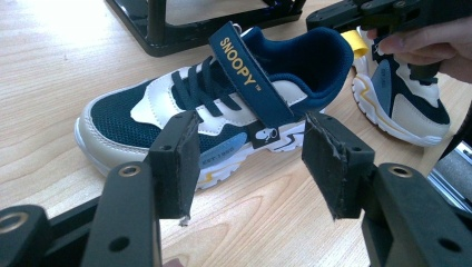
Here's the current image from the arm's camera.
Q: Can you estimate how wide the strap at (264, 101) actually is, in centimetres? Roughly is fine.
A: 2 cm.
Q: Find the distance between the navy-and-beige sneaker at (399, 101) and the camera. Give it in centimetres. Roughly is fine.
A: 28 cm.
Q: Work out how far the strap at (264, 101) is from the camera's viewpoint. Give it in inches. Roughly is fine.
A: 6 in.
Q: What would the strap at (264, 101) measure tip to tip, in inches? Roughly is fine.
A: 3 in.
